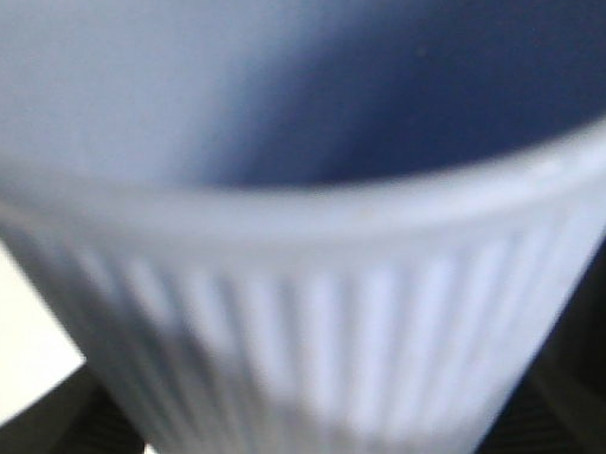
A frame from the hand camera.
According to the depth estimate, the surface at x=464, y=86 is 100 mm from the camera.
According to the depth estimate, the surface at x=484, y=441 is 76 mm from the camera.
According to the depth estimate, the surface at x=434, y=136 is 108 mm from the camera.
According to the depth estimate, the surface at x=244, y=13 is 102 mm from the camera.
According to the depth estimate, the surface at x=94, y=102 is 90 mm from the camera.
